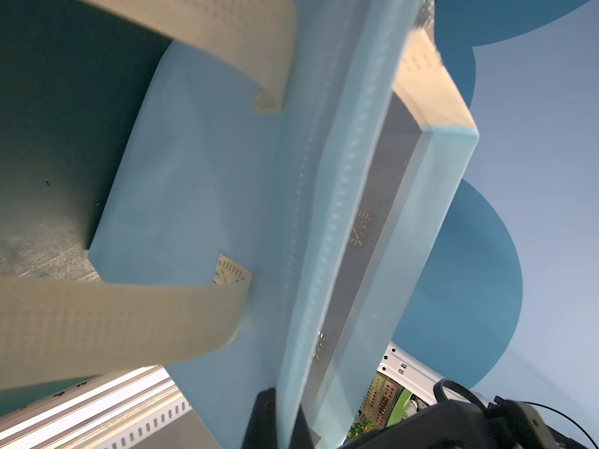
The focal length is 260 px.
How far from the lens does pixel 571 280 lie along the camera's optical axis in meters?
0.538

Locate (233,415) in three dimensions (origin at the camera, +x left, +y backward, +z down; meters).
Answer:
(0.031, -0.117, 0.084)

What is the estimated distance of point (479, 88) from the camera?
0.587 m

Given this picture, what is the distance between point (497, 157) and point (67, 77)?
2.307 ft

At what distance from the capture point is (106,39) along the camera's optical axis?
0.748 feet

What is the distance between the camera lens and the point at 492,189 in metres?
0.597

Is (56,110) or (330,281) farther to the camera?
(56,110)

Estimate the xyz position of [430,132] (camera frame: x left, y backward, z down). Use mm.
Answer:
(-97, -209, -63)

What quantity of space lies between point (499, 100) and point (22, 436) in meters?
0.890

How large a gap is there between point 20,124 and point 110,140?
6.0 centimetres

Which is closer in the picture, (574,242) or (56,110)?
(56,110)

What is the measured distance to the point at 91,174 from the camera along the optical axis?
242 millimetres

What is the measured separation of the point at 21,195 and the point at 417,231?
328 mm

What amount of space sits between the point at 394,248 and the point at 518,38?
57.6 cm

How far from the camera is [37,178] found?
0.215 m

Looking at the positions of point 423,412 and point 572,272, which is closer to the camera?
point 423,412

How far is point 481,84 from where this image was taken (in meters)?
0.586

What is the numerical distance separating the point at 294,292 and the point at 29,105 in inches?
10.45

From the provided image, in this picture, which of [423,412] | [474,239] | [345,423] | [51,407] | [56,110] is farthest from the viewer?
[474,239]

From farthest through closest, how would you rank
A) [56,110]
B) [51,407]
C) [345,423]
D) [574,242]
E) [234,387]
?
[574,242], [51,407], [56,110], [345,423], [234,387]

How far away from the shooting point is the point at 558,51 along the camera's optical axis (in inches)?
20.20

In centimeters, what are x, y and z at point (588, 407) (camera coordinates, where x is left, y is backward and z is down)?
(-58.8, -54.7, 34.8)

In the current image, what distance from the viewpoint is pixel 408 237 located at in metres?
0.213
